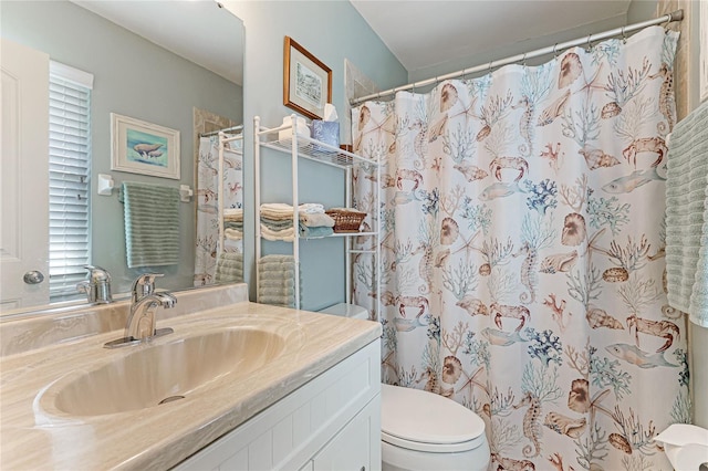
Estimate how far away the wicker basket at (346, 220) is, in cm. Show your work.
Edges: (325, 213), (366, 213)
Actual span ≈ 18.2 cm
Span in pixels = 366 - 325 = 41 px
Focal length ≈ 330 px
Distance from the camera = focal length * actual span / span in pixels = 330 * 18.2 / 41 = 146.5 cm
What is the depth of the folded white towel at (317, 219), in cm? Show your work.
Edges: (299, 220), (333, 220)
Actual span ≈ 13.0 cm
Span in pixels = 333 - 299 = 34 px
Distance from the camera = focal length * actual span / span in pixels = 330 * 13.0 / 34 = 126.2 cm
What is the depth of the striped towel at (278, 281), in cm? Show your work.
Edges: (276, 254), (276, 305)
Actual span ≈ 18.4 cm
Span in pixels = 305 - 254 = 51 px
Distance from the camera = focal length * actual span / span in pixels = 330 * 18.4 / 51 = 119.1 cm
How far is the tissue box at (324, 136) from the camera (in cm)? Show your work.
Edges: (324, 120), (324, 152)
Actual span ≈ 13.6 cm
Span in pixels = 152 - 120 = 32 px
Distance from the camera = focal length * actual span / span in pixels = 330 * 13.6 / 32 = 140.2 cm
